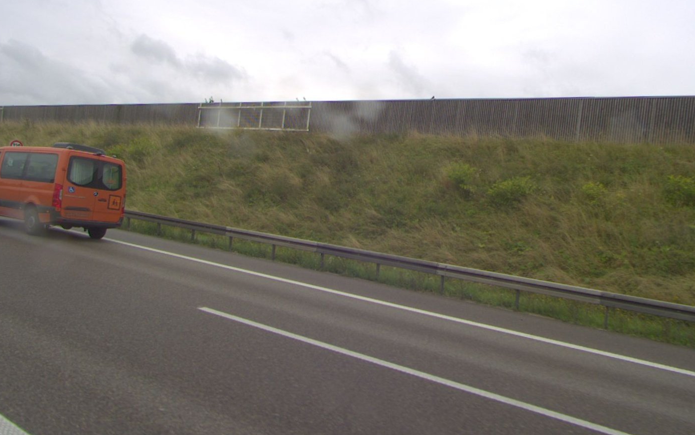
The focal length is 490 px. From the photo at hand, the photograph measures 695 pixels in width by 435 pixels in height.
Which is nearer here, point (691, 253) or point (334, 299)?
point (334, 299)

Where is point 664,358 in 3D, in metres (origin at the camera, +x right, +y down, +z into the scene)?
(5.07, 2.17, 7.70)

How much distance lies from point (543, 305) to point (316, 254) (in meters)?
7.42

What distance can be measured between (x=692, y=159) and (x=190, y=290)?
62.8ft

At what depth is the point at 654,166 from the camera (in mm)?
18558

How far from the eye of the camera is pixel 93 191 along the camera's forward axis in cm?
1258

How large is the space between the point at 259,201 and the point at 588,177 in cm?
1459

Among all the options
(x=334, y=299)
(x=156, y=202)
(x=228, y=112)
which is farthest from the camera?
(x=228, y=112)

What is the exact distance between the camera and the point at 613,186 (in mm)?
18337

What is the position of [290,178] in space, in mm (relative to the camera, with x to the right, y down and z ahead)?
(-2793, -1859, 24482)

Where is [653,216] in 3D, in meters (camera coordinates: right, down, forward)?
(10.11, -0.04, 15.90)

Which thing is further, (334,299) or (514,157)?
(514,157)

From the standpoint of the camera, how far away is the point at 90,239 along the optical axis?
14551 mm

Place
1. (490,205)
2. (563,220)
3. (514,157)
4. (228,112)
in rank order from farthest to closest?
(228,112), (514,157), (490,205), (563,220)

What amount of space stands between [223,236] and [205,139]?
45.6 feet

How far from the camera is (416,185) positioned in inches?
845

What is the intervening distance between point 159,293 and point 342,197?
14913 millimetres

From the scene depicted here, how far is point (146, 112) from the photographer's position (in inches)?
1612

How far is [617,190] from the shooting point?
18002mm

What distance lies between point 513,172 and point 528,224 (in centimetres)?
354

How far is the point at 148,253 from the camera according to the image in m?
12.9

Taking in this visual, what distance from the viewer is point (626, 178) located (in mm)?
18079

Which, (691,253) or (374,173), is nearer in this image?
(691,253)
